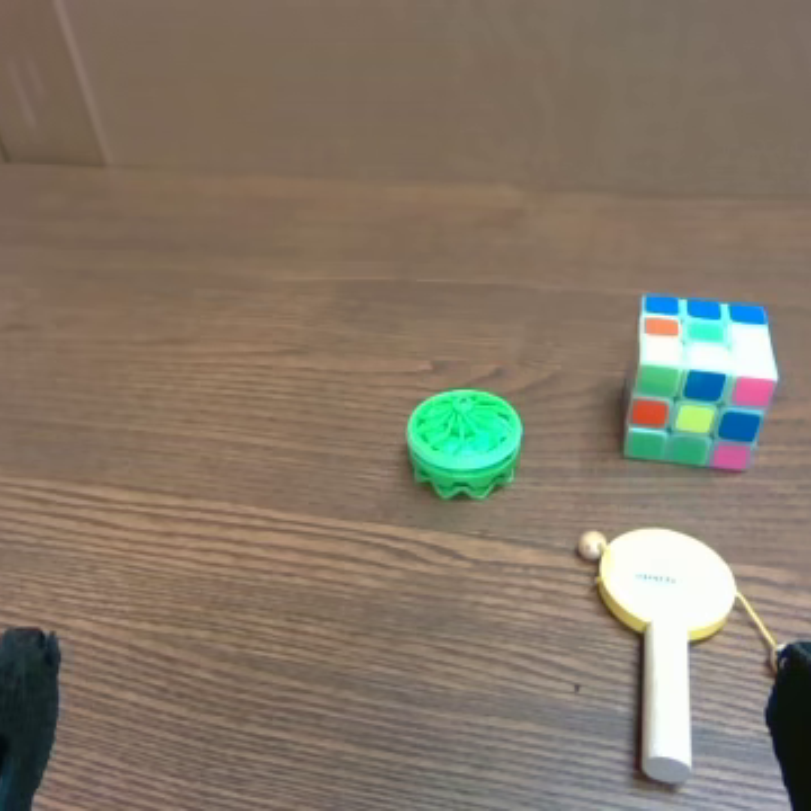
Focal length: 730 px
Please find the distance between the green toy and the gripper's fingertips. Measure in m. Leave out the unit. 0.239
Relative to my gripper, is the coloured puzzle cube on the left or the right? right
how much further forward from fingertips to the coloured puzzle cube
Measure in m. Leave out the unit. 0.210
